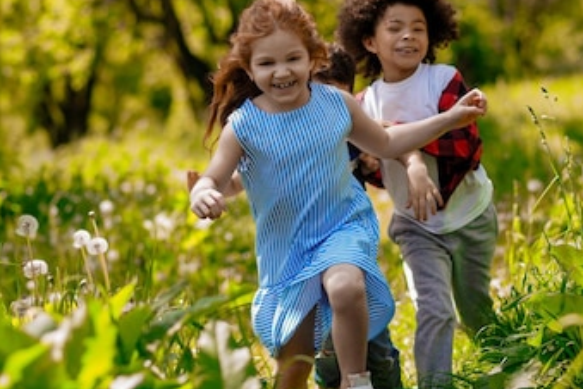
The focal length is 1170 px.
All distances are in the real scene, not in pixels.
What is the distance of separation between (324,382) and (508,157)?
4.78 m

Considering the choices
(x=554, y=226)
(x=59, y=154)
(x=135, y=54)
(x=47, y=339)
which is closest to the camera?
(x=47, y=339)

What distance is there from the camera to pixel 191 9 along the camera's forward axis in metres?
22.7

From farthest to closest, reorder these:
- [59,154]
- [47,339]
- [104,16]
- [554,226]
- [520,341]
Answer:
[104,16] → [59,154] → [554,226] → [520,341] → [47,339]

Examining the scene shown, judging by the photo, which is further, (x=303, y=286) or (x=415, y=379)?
(x=415, y=379)

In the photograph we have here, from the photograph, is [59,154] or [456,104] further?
[59,154]

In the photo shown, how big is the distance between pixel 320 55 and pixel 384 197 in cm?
468

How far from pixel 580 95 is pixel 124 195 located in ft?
25.5

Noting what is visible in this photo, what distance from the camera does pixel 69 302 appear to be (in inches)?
131

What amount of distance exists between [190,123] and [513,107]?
24.3 feet

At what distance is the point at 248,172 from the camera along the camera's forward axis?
3726 millimetres

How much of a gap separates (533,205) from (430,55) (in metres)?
0.66

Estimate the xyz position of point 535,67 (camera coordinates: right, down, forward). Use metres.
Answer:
(7.87, -4.08, 37.90)

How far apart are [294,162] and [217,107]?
0.41 metres

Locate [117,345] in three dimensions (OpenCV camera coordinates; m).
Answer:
(-0.35, 0.30, 2.38)

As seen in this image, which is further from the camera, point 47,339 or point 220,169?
point 220,169

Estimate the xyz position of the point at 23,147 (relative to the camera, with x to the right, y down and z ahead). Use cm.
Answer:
(-691, -122, 3003)

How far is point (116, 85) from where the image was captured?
3240 centimetres

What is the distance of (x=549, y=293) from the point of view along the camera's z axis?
128 inches

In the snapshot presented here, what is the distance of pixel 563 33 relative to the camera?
42.1 m

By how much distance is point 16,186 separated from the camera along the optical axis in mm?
8911

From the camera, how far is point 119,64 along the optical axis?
29501mm

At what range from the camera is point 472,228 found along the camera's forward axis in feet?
13.3
